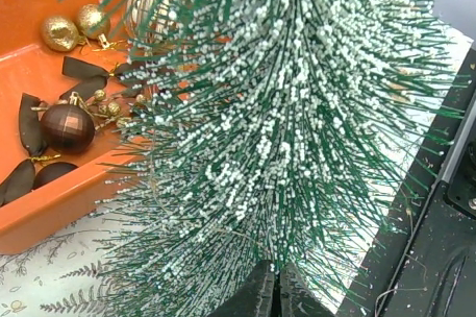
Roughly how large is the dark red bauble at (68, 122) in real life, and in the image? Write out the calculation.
Physical size ≈ 4.6 cm
Opposite edges: (68, 104), (68, 153)
Size in pixels = 153 - 104 = 49 px
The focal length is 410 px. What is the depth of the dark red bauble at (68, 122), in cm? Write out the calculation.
Distance from the camera = focal length × physical size / size in pixels = 410 × 4.6 / 49 = 38.5 cm
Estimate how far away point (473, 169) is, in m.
0.529
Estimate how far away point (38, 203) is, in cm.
27.8
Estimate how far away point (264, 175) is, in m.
0.126
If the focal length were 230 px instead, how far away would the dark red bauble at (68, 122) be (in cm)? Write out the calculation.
Distance from the camera = focal length × physical size / size in pixels = 230 × 4.6 / 49 = 21.6 cm
